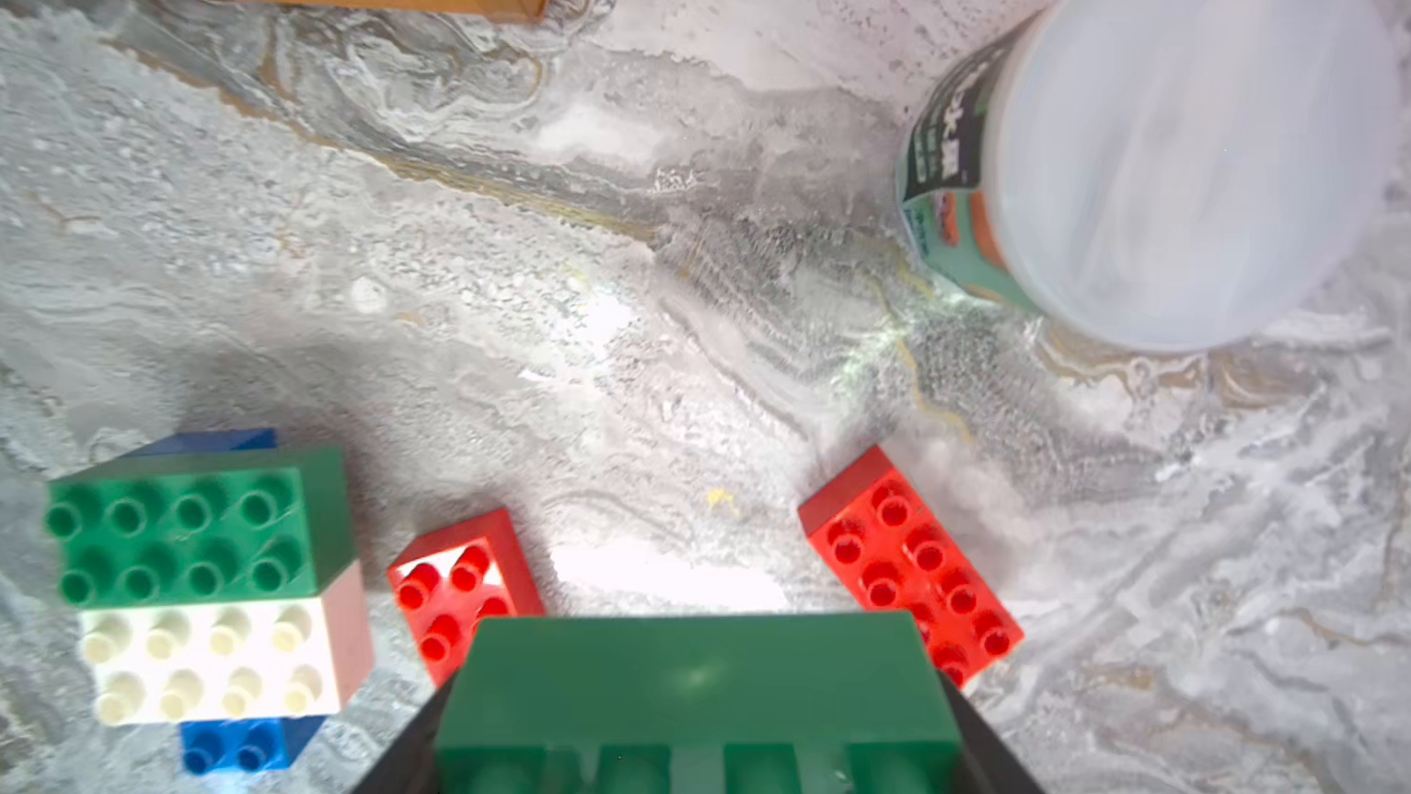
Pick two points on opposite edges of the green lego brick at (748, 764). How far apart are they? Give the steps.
Real size ≈ 6.0 cm
Endpoints: (439, 764), (954, 764)
Size in the image = 954 − 439 = 515 px
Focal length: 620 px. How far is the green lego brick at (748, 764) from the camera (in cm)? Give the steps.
Depth = focal length × real size / size in the image = 620 × 6.0 / 515 = 7.2 cm
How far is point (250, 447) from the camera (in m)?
0.182
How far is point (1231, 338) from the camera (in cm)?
11.5
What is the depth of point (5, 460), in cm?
19.4
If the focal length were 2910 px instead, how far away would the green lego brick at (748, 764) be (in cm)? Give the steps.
Depth = focal length × real size / size in the image = 2910 × 6.0 / 515 = 33.9 cm
